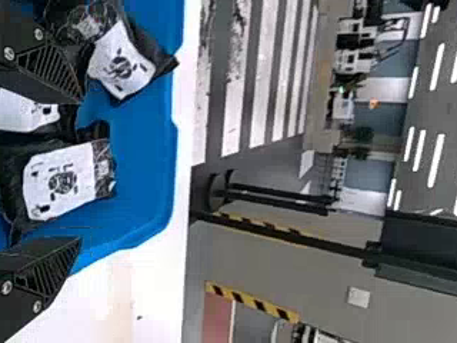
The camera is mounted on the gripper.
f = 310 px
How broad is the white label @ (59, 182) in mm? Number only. 64
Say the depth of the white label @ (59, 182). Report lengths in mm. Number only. 255
